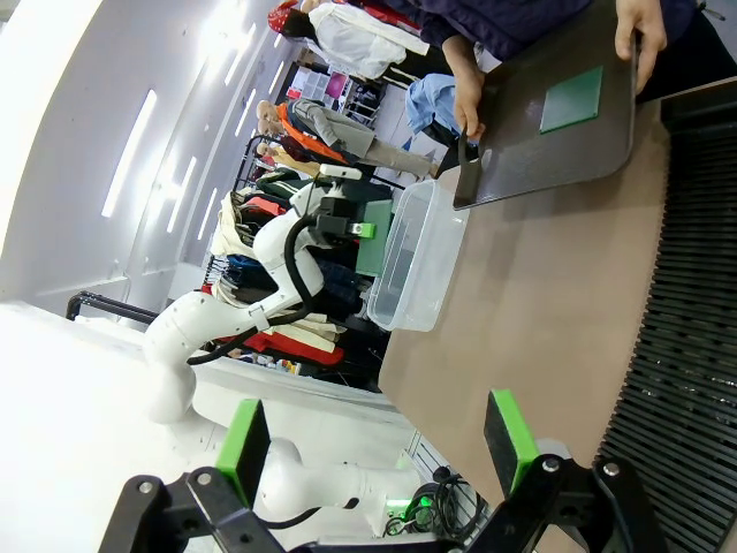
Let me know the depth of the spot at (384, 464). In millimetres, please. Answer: 2036 mm
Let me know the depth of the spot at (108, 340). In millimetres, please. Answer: 1812 mm
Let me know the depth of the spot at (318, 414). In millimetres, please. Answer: 1944 mm
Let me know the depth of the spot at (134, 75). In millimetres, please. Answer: 2420 mm
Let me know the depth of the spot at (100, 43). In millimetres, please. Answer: 1770 mm
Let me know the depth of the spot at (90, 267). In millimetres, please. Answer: 2822 mm
